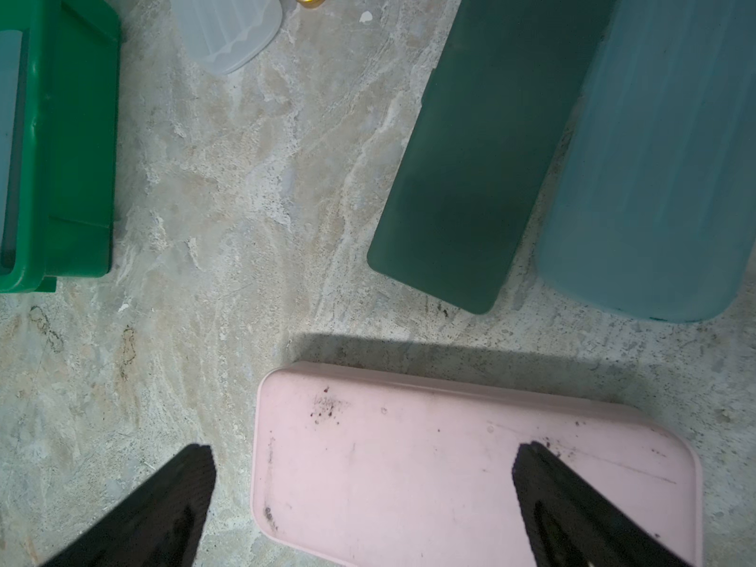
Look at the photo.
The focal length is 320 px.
> What's the z-distance of the pink case near (383, 455) from the camera?
A: 15.7 centimeters B: 8.2 centimeters
A
> gripper has to go right for the pink case near (383, 455)?
A: Yes B: No
A
